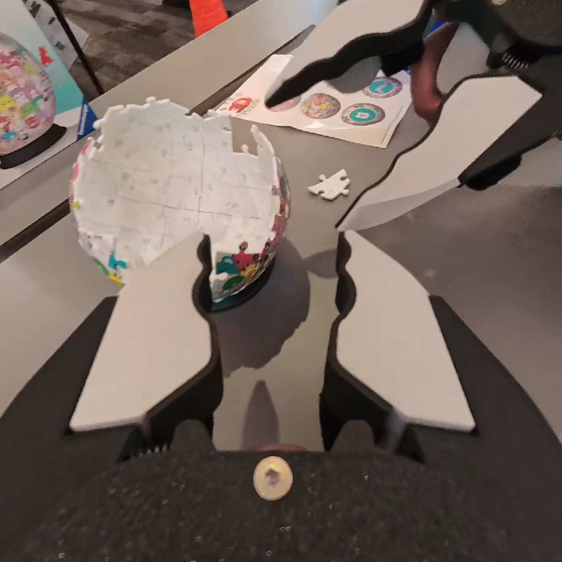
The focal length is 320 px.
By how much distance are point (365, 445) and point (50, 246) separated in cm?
33.6

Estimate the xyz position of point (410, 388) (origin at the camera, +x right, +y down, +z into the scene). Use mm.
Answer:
(27, 22, 68)

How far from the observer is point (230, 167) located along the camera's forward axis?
208 millimetres

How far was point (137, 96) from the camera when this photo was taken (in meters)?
0.416

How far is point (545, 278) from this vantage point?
0.716ft

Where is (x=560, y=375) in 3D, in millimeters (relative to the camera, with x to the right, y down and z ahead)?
(161, 53, 189)

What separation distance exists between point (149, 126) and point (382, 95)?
0.277 meters

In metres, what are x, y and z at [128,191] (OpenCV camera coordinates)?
(-0.089, -0.053, 0.182)

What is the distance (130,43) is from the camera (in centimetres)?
211.6

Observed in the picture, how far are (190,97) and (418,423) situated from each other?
1.490ft

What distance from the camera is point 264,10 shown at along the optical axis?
0.510m

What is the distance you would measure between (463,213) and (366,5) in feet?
0.566

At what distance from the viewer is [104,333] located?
8.0 centimetres

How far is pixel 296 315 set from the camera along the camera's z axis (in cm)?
22.9

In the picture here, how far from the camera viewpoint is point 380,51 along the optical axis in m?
0.151

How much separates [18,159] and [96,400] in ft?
1.357

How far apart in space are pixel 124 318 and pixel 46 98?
39.2 centimetres

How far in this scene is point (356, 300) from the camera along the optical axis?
9.0 cm
